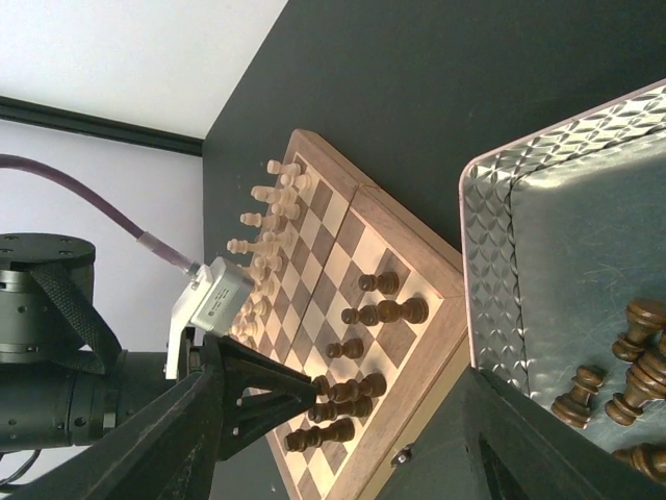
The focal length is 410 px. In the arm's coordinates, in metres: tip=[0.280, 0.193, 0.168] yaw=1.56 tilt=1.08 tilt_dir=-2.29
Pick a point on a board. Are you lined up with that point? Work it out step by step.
Board: pixel (352, 231)
Where the gripper would land if it went straight down: (619, 356)
Offset right in the picture ≈ -0.176 m
Offset up in the picture ≈ 0.086 m
Picture right, in the arm's axes = (cos(yaw), sin(yaw)) = (cos(1.56), sin(1.56)) = (0.011, 1.000)
Picture up, in the arm's axes = (-sin(yaw), cos(yaw)) = (-1.000, 0.011)
Move = offset right * picture right + offset up * picture up = -0.176 * (0.011, 1.000) + 0.086 * (-1.000, 0.011) = (-0.088, -0.175) m
Goal = tip + move = (0.280, 0.193) + (-0.088, -0.175) = (0.192, 0.018) m
Distance to move = sqrt((-0.088)^2 + (-0.175)^2) = 0.196 m
Lined up (within 0.02 m)? 0.196 >= 0.02, so no
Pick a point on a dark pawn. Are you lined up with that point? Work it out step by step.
Dark pawn: pixel (387, 281)
Where the gripper would land if it went straight down: (619, 356)
Offset right in the picture ≈ -0.129 m
Offset up in the picture ≈ 0.043 m
Picture right, in the arm's axes = (cos(yaw), sin(yaw)) = (cos(1.56), sin(1.56)) = (0.011, 1.000)
Picture up, in the arm's axes = (-sin(yaw), cos(yaw)) = (-1.000, 0.011)
Move = offset right * picture right + offset up * picture up = -0.129 * (0.011, 1.000) + 0.043 * (-1.000, 0.011) = (-0.044, -0.129) m
Goal = tip + move = (0.280, 0.193) + (-0.044, -0.129) = (0.236, 0.064) m
Distance to move = sqrt((-0.044)^2 + (-0.129)^2) = 0.136 m
Lined up (within 0.02 m)? 0.136 >= 0.02, so no
